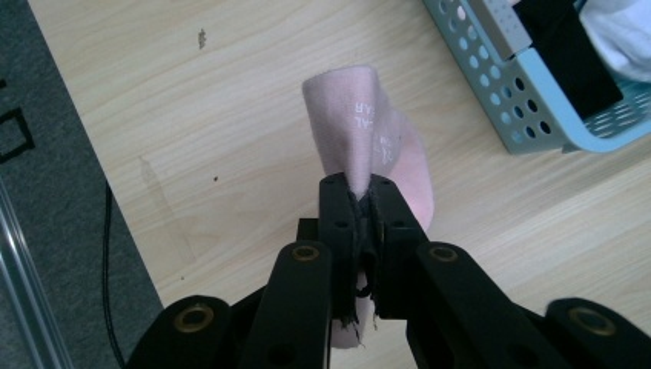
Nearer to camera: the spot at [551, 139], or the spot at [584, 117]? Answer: the spot at [551, 139]
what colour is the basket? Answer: The basket is light blue.
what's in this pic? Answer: A black gripper is holding a piece of pink fabric that looks like a sock over a light wood surface, with a blue plastic basket holding dark and white items at the top right.
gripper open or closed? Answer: Closed on the fabric.
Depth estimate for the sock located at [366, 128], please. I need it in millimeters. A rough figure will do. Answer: 112 millimetres
